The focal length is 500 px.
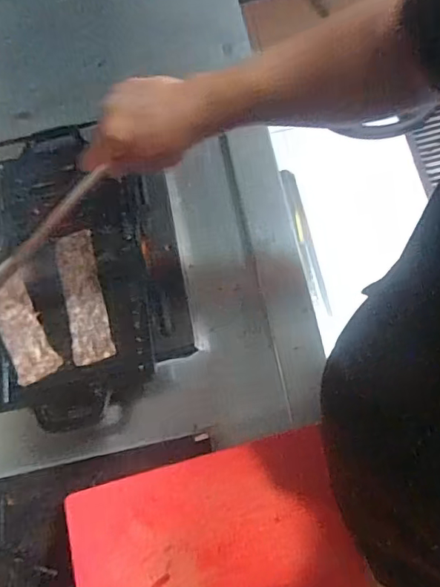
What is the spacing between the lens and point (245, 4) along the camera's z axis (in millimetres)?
1653

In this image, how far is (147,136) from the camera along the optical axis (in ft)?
1.64

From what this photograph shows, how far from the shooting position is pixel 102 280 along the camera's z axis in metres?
0.69

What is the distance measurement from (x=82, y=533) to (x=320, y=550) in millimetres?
267

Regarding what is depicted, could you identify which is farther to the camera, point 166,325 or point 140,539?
point 166,325

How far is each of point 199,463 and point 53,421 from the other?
20.3cm

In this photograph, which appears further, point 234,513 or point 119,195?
point 119,195

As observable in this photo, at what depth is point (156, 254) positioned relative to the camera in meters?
0.72

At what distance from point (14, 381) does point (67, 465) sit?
125 millimetres

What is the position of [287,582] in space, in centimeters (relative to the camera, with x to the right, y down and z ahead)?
(7.4, 31.4, 53.4)

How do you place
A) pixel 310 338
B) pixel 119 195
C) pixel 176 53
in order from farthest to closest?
pixel 176 53 → pixel 119 195 → pixel 310 338

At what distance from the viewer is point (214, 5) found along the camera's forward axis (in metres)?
1.64

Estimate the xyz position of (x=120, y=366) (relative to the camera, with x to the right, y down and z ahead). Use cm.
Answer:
(-12.8, 9.7, 67.3)

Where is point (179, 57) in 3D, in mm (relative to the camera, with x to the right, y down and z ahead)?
(-130, -797, 1751)

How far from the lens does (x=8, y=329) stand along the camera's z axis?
683 millimetres

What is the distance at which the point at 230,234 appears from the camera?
2.450 ft

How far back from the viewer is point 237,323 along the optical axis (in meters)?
0.70

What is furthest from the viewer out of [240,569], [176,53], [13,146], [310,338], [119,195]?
[176,53]

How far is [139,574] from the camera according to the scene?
1.834 feet

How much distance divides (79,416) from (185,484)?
17.3 centimetres

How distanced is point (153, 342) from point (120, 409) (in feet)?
0.32

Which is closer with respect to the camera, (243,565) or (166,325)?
(243,565)

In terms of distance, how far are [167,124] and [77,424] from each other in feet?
1.31
